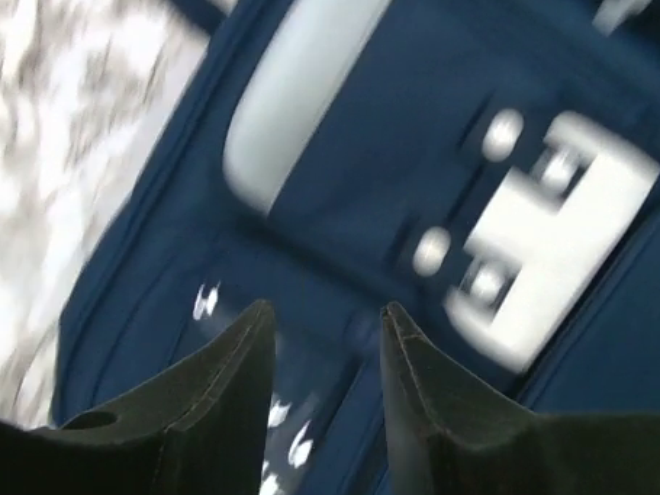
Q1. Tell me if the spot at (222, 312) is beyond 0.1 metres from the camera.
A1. yes

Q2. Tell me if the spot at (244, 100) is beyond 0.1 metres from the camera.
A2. yes

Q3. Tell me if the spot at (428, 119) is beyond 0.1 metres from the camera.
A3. yes

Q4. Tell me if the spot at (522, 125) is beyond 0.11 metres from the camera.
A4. yes

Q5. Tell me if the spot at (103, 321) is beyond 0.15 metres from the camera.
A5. yes

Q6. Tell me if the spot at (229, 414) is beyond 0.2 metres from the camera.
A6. no

